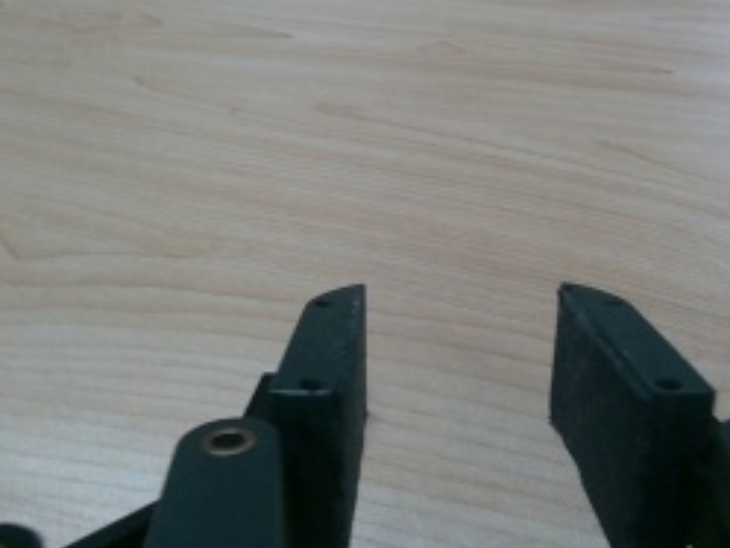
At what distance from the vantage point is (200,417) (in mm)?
179

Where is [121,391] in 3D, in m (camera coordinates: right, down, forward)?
(-0.070, 0.034, 0.187)

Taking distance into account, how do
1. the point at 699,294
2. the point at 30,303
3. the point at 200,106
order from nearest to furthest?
the point at 699,294, the point at 30,303, the point at 200,106

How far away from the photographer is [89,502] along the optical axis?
165mm

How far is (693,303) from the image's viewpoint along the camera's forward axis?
0.19 m

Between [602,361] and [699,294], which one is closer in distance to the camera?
[602,361]

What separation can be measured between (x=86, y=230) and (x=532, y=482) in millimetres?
176

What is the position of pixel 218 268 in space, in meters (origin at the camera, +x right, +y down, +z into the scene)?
(-0.048, -0.002, 0.217)

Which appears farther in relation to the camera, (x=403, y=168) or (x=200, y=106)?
(x=200, y=106)

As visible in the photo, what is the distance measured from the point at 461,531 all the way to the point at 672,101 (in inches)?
7.89

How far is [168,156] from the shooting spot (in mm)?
260

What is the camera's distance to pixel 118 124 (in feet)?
0.91

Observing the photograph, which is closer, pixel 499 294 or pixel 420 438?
pixel 420 438

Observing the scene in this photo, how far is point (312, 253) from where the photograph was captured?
217mm

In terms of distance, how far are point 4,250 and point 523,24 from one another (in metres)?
0.24

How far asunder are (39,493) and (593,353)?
0.491ft

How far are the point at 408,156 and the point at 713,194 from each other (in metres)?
0.11

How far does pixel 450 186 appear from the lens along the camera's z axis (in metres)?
0.23

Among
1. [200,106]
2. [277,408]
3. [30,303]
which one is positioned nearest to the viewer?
[277,408]

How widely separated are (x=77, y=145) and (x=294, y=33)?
0.12 metres

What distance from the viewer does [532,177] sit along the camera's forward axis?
0.763 ft

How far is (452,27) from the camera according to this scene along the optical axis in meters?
0.31

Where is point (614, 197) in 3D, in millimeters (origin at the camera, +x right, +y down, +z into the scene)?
(89, -27, 221)
